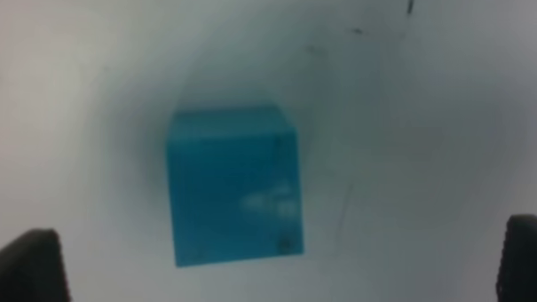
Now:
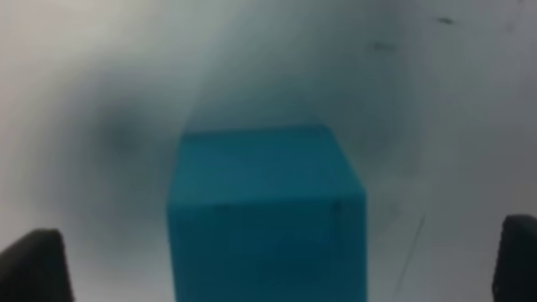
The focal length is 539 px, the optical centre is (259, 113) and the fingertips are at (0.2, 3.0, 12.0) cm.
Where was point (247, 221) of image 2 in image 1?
[220, 153]
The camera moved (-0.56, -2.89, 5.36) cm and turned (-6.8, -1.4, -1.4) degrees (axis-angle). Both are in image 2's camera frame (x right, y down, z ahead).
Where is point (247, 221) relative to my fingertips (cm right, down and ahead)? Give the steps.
In image 1: (220, 153)
Lens distortion: small
Corrected for the turn = (220, 153) rotated by (6.8, 1.4, 1.4) degrees = (233, 88)
Parallax in y = 88 - 221 = -133 px
Pixels from centre = 88 - 113 = -25 px
Depth = (focal length * move down - pixels from centre * move ahead) / parallax = (539 * (-2.89) - (-25) * 5.36) / (-133) = (-1557.71 - (-134)) / (-133) = -1423.71 / (-133) = 10.7 cm
Right of the camera = (x - centre x) * depth / focal length = (247 - 259) * 10.7 / 539 = -0.2 cm
Down from the camera = (y - centre y) * depth / focal length = (221 - 113) * 10.7 / 539 = 2.1 cm
From the fingertips = (right, down, depth) - fingertips = (-0.2, 2.1, 10.7) - (0.2, 3.0, 12.0) = (-0.4, -0.9, -1.3) cm
Between the fingers? maybe
